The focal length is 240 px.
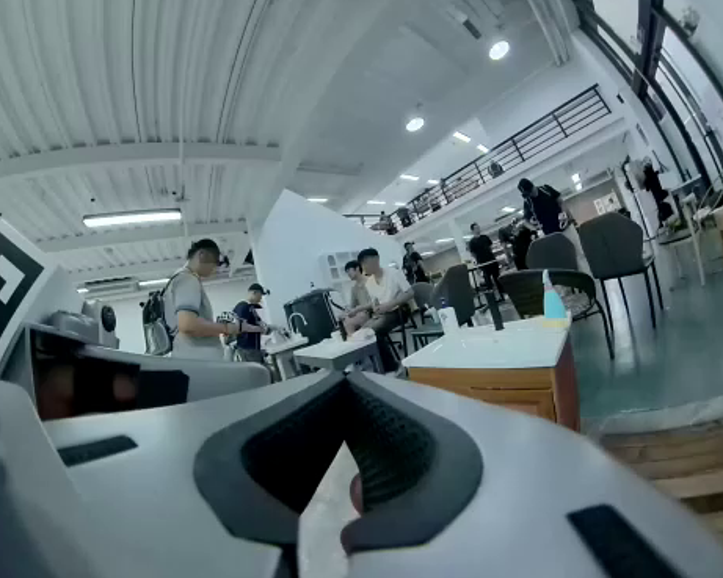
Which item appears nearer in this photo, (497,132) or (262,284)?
(262,284)

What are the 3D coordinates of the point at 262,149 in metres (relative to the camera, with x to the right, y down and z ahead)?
(-1.036, -1.448, 2.096)

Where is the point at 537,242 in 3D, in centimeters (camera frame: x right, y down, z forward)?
(151.9, -37.0, 175.9)

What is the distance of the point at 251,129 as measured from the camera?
182.8cm

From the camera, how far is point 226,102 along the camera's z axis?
1.422 meters

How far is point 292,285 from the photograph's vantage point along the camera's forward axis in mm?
3747

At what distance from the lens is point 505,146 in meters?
4.841

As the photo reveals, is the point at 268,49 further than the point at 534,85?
No

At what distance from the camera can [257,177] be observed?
8.832ft

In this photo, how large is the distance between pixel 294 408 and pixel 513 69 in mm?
6858

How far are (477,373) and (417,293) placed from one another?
5.131 feet

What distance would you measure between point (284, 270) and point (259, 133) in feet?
7.190

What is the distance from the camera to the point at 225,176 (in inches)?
95.31

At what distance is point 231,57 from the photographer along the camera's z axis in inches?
41.50

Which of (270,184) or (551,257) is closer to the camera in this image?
(551,257)

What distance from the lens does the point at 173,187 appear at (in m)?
2.200

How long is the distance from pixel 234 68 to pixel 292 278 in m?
3.000

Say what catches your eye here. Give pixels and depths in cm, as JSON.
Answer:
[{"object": "cabinet", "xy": [519, 386], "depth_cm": 63.3}]
